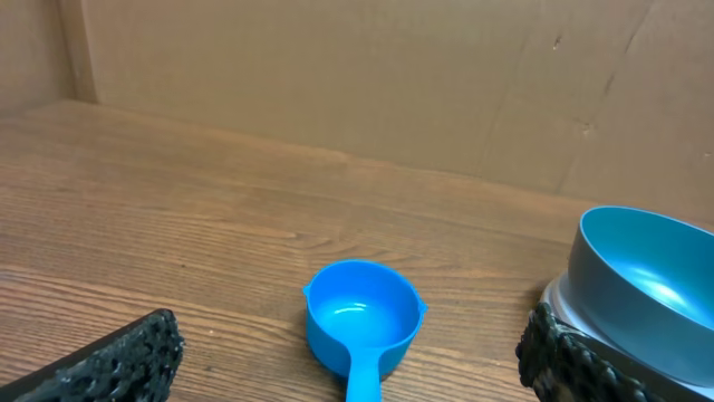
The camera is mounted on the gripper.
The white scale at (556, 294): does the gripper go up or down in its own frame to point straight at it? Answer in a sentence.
In the gripper's own frame, pointing straight at the white scale at (556, 294) requires the gripper to move down.
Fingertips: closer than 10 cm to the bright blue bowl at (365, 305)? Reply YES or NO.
NO
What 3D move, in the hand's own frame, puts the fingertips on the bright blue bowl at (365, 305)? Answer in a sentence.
Move the gripper 0.7 cm right, 15.1 cm down and 17.7 cm forward.
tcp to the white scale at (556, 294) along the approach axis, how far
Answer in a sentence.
It's 19.3 cm.
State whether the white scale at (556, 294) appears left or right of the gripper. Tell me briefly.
Right.
